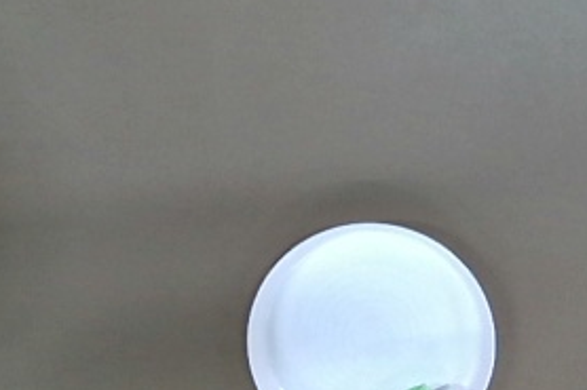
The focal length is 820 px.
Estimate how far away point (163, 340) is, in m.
0.63
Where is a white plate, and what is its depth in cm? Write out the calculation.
Location: (330, 310)
Edges: (248, 343), (497, 343)
Size in the image = 497 − 248 = 249 px
True size ≈ 18.6 cm
Depth = focal length × true size / size in the image = 820 × 18.6 / 249 = 61.3 cm
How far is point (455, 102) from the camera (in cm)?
59.7
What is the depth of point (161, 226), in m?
0.62
